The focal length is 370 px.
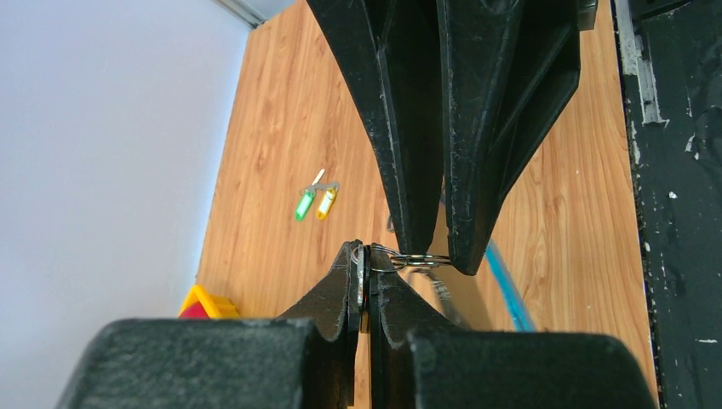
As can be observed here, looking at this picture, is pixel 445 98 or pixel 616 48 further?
pixel 616 48

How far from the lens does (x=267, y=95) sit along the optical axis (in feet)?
2.405

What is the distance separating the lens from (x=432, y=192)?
128 mm

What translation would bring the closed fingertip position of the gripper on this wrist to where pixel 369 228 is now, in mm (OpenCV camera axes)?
(4, 9, 321)

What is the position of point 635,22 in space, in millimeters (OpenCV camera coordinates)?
(246, -170, 334)

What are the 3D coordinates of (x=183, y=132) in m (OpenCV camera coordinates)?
(-0.379, -0.155, 0.752)

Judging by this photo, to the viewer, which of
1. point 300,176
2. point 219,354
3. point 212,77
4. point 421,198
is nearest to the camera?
point 219,354

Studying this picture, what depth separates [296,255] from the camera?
545 mm

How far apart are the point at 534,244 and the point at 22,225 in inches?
27.85

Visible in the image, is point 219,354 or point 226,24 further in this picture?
point 226,24

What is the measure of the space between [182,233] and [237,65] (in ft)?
1.371

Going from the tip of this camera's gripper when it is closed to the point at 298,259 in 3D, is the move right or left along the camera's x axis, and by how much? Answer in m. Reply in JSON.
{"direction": "left", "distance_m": 0.100}

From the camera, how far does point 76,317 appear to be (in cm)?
58.7

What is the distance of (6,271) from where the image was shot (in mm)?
531

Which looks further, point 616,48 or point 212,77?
point 212,77

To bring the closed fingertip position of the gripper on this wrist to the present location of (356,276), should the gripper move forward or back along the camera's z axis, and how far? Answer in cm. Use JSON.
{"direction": "back", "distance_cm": 4.2}

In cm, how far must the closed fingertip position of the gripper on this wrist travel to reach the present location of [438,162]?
4.7

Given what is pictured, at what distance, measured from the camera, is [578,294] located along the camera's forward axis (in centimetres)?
30.5

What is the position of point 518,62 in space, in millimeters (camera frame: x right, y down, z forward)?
(44, -43, 107)

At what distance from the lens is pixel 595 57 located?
34.9cm

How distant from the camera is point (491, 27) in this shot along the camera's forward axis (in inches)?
3.22

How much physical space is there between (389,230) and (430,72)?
1.095 feet

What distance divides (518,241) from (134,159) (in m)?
0.673

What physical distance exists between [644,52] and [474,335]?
1.318 feet

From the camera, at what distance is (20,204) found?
1.807 feet

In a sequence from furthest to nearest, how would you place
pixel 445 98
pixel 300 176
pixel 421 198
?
pixel 300 176
pixel 421 198
pixel 445 98

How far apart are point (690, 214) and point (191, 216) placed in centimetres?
76.3
